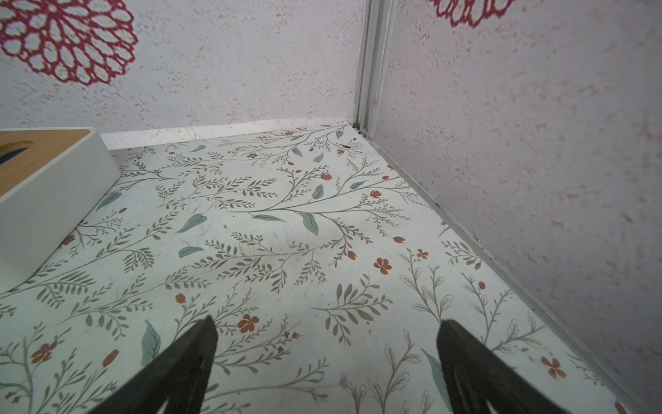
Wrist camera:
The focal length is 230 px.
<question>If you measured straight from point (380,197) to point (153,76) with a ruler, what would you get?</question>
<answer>~400 mm</answer>
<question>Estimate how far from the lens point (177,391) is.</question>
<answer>~74 mm</answer>
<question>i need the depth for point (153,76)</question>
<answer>~371 mm</answer>
